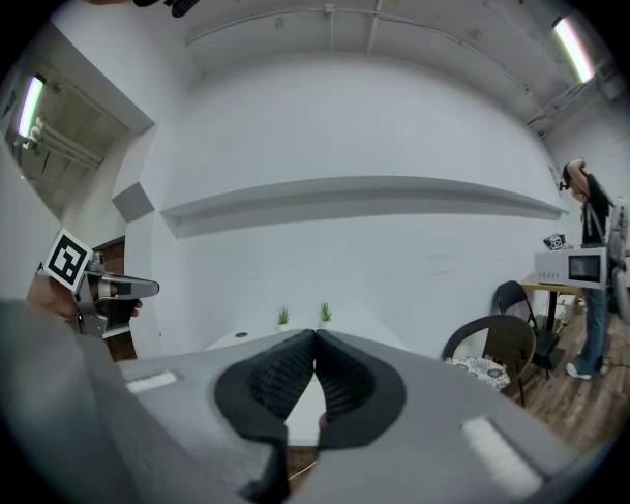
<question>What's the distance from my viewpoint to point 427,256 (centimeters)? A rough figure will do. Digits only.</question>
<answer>82</answer>
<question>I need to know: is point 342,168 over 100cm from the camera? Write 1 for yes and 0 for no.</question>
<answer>0</answer>
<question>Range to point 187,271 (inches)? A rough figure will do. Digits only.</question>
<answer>33</answer>
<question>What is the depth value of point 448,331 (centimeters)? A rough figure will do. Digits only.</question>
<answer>77</answer>
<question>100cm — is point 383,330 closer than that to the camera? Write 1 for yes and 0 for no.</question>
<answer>1</answer>
